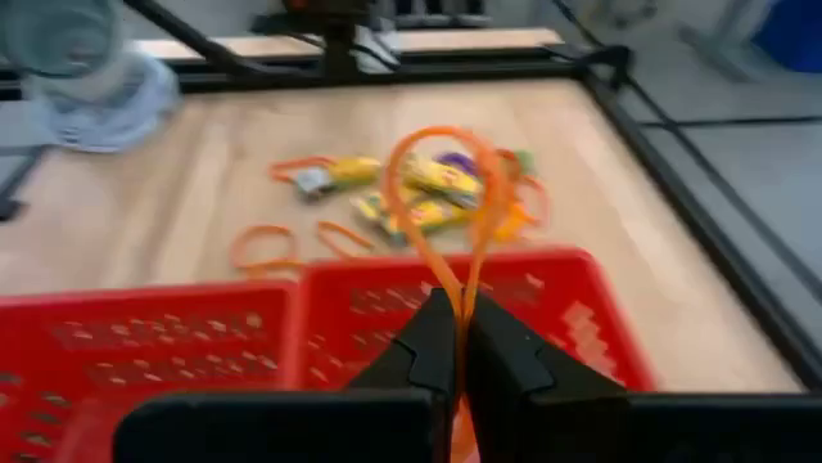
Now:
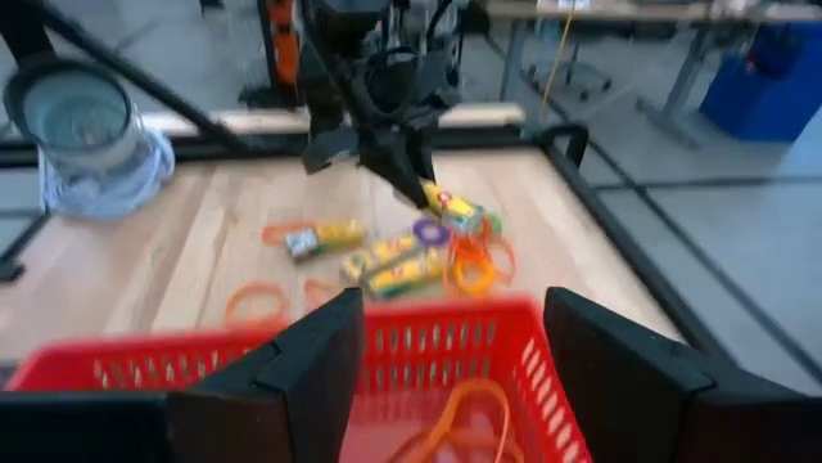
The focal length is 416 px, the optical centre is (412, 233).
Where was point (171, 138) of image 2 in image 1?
[173, 67]
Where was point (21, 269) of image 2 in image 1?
[18, 206]
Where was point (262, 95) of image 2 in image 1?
[276, 23]
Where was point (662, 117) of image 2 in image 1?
[708, 48]
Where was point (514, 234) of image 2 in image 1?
[546, 175]
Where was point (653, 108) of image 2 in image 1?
[699, 37]
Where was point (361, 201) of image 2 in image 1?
[376, 136]
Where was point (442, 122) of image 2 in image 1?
[468, 48]
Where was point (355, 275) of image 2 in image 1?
[370, 217]
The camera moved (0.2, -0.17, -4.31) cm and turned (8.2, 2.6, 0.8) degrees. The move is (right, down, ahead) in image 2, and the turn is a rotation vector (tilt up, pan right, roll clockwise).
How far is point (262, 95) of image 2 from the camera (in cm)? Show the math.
Same point in image 1: (276, 23)
Lens distortion: small
With the camera's turn undone = (276, 23) rotated by (-8.2, -2.6, -0.8) degrees = (261, 92)
Parallax in y = 92 - 95 = -3 px, too small to triangulate
Depth by eye: about 258.5 cm
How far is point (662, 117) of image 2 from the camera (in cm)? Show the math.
Same point in image 1: (708, 48)
Lens distortion: small
With the camera's turn undone = (708, 48) rotated by (-8.2, -2.6, -0.8) degrees = (665, 116)
Parallax in x = 665 - 662 = 3 px, too small to triangulate
Depth by eye: about 295.4 cm
